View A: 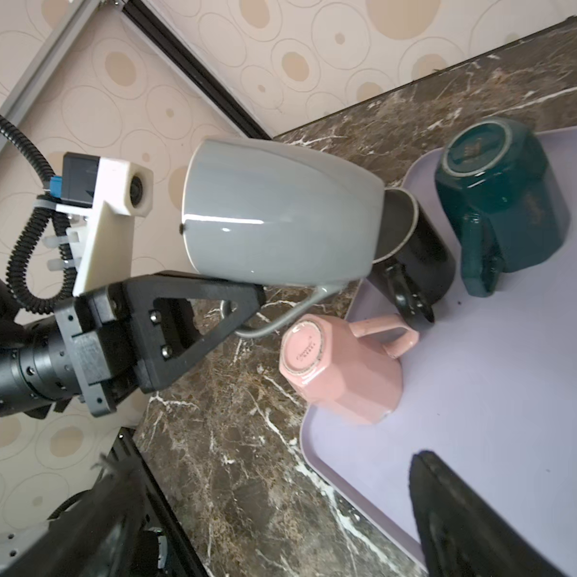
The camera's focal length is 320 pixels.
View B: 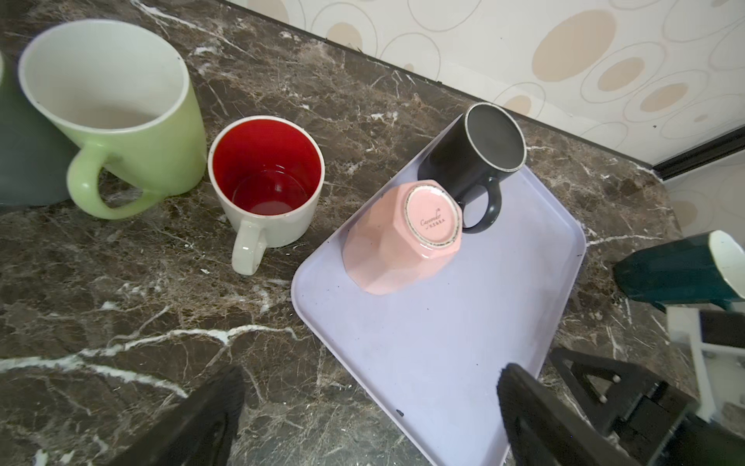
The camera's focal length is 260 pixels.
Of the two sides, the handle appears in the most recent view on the left.
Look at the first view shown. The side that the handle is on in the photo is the right.
